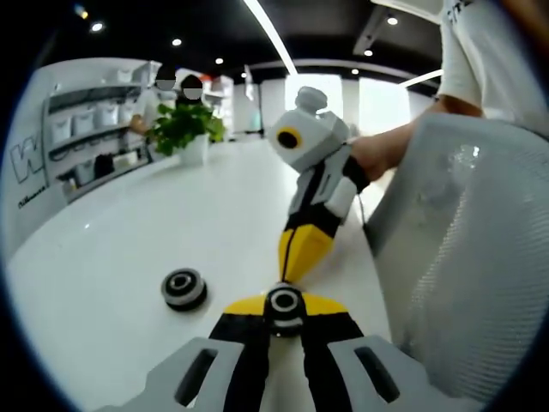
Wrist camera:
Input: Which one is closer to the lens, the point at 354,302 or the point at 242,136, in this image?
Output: The point at 354,302
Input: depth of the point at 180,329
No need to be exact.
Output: 108 mm
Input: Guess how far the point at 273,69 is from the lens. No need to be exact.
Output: 4079 mm
